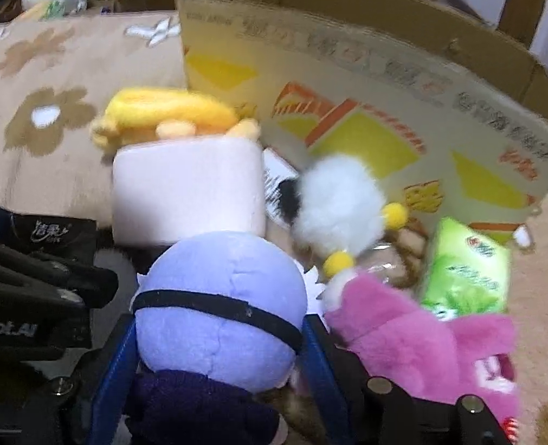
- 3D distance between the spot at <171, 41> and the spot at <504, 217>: 39.5 cm
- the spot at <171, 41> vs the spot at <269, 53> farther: the spot at <171, 41>
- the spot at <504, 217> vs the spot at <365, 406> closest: the spot at <365, 406>
